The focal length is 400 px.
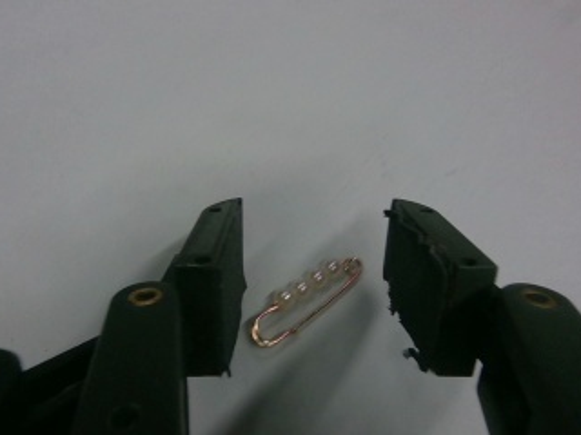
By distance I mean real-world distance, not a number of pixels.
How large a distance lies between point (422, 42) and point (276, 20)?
66mm

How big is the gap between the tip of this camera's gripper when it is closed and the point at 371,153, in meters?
0.05

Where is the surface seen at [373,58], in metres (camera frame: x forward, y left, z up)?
(0.168, -0.035, 0.068)

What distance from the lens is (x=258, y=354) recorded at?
0.342 feet

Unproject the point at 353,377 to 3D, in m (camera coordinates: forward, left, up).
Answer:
(0.104, -0.016, -0.042)

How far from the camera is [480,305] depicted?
0.237ft

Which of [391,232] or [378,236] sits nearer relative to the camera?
[391,232]

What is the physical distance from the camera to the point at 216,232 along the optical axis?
8.3cm

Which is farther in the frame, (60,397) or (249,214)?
(249,214)

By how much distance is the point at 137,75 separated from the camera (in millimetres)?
149

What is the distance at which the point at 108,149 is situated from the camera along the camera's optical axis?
5.15 inches

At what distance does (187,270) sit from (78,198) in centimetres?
7.0

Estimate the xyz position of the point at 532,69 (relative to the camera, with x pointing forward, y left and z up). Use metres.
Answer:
(0.176, -0.107, 0.066)

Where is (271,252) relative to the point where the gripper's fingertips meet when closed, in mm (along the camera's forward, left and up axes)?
(5, 12, -3)

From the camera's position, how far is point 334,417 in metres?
0.10

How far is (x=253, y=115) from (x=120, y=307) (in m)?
0.10

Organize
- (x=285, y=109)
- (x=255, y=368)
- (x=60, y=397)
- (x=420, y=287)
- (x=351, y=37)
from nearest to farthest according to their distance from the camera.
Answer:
(x=60, y=397) → (x=420, y=287) → (x=255, y=368) → (x=285, y=109) → (x=351, y=37)

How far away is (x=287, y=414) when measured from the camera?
9.8cm

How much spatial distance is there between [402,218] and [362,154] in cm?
5.5

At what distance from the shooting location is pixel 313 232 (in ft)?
0.41

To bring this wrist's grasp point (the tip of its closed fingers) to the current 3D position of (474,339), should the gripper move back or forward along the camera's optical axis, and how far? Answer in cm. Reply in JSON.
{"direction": "back", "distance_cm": 3.9}

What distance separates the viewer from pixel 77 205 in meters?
0.12

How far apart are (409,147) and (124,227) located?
4.02 inches

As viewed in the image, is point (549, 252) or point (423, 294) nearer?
point (423, 294)

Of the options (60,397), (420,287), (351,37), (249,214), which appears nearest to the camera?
(60,397)

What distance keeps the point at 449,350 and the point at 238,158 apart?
0.09 meters

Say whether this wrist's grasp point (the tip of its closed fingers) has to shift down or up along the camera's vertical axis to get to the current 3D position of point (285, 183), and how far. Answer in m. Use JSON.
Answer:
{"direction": "up", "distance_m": 0.019}
